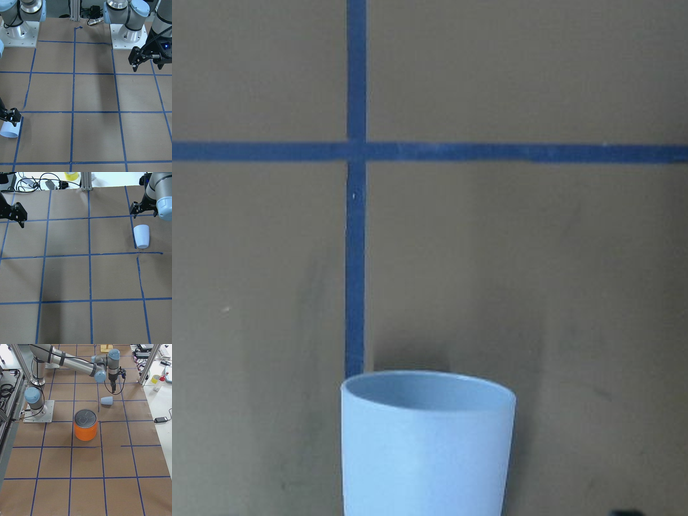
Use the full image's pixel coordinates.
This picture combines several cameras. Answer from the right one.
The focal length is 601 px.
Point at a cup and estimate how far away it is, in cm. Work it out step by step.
Pixel: (426, 510)
Edges: (343, 494), (503, 494)
Apparent size = 503 - 343 = 160 px
True size ≈ 6.9 cm
Depth = focal length * true size / apparent size = 601 * 6.9 / 160 = 25.9 cm
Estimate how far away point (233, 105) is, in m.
0.301
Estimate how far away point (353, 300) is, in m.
0.304
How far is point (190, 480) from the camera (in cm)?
30.3
